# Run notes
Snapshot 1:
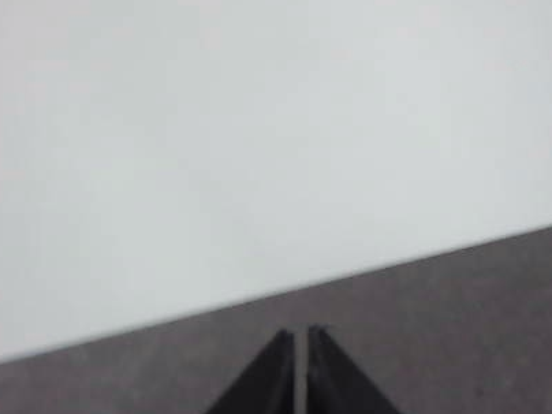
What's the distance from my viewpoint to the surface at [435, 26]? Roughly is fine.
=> 26 inches
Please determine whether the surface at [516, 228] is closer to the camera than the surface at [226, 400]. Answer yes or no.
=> no
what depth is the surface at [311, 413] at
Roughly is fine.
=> 4 inches
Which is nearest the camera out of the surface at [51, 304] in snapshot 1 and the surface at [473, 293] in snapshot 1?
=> the surface at [473, 293] in snapshot 1
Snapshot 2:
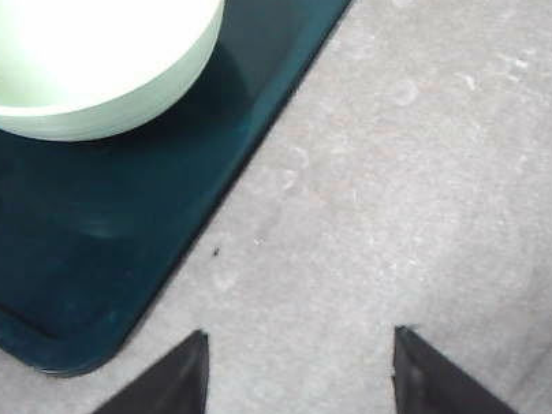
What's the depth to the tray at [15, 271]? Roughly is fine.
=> 10 inches
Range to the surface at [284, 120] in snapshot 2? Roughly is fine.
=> 11 inches
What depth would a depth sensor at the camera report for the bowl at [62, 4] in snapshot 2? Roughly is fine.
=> 12 inches
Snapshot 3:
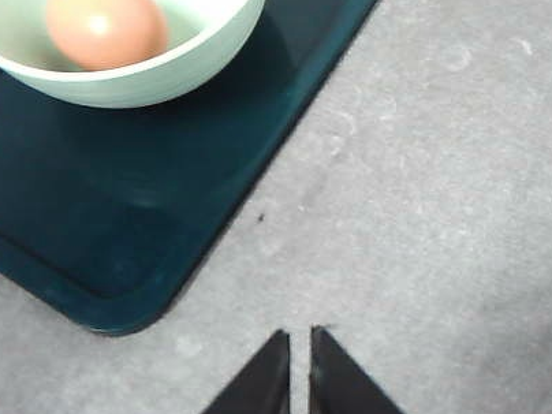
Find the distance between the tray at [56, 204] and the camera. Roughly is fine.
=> 11 inches
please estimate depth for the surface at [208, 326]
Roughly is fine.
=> 10 inches
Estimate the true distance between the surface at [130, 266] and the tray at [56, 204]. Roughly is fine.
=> 2 inches
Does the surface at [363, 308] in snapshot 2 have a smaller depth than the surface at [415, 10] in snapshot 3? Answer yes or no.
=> yes
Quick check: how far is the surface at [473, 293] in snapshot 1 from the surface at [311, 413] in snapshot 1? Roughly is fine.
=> 22 inches
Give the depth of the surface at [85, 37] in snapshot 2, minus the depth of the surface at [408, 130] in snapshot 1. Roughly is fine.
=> -16 inches
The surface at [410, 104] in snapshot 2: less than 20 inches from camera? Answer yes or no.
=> yes
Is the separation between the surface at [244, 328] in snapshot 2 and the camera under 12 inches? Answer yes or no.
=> yes
